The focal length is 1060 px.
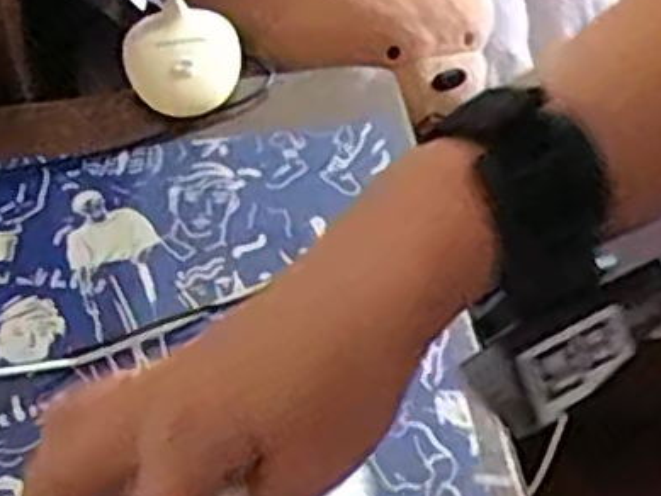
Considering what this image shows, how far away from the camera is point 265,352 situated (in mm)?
296

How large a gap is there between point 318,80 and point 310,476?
389 millimetres

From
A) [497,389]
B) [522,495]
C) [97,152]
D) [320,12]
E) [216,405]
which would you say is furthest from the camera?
[320,12]

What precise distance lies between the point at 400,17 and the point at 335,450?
0.477m

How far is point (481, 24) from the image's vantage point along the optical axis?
75.5 cm

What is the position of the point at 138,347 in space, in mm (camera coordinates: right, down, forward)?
(-96, 50, 527)

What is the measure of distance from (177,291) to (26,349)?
8.4 cm

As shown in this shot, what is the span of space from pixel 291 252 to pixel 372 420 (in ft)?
0.879

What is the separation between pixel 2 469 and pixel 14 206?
0.162 metres

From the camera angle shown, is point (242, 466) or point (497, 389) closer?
point (242, 466)

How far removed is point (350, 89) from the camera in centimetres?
65.3

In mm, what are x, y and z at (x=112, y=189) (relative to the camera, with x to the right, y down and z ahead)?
(-123, -33, 593)

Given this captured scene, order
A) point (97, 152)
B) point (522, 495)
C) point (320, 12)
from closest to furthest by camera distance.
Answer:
1. point (522, 495)
2. point (97, 152)
3. point (320, 12)

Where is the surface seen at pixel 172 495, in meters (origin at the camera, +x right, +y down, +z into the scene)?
(-0.044, 0.070, 0.295)

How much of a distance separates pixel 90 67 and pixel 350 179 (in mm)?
290

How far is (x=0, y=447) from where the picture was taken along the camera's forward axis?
1.603 feet

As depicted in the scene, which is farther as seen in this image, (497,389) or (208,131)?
(208,131)

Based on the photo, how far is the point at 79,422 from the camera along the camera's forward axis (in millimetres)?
312

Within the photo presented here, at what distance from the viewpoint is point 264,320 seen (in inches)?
11.78

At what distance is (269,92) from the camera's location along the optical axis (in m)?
0.646

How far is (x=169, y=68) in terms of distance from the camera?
0.642 m

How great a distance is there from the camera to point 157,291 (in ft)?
1.810

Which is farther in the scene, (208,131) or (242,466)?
(208,131)
